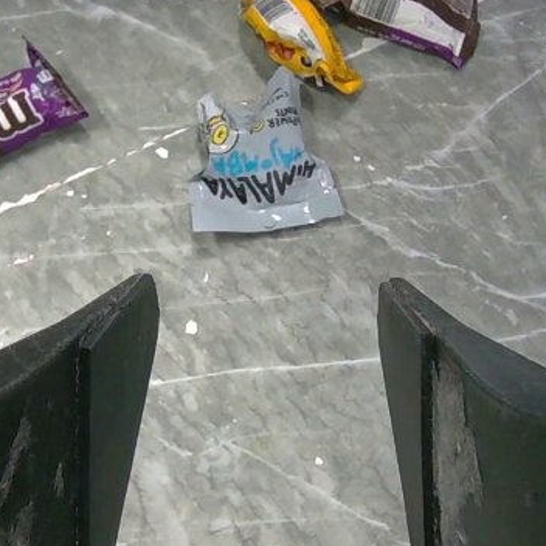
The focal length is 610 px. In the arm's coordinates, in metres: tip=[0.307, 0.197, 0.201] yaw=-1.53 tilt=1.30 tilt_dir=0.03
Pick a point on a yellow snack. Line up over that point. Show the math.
Yellow snack: at (284, 17)
Spot straight below the gripper: (268, 391)
Gap right in the image ≈ 0.006 m
Gap up in the image ≈ 0.219 m
Image right, in the arm's axes = (cos(yaw), sin(yaw)) = (cos(-1.53), sin(-1.53)) = (0.041, -0.999)
Image up, in the arm's axes = (-sin(yaw), cos(yaw)) = (0.999, 0.041)
Move = gap right * image right + gap up * image up = 0.006 * (0.041, -0.999) + 0.219 * (0.999, 0.041) = (0.219, 0.003) m
New position = tip + move = (0.307, 0.197) + (0.219, 0.003) = (0.526, 0.200) m
Length of the move = sqrt(0.219^2 + 0.003^2) = 0.219 m
Already lined up (within 0.02 m)? 0.219 >= 0.02, so no
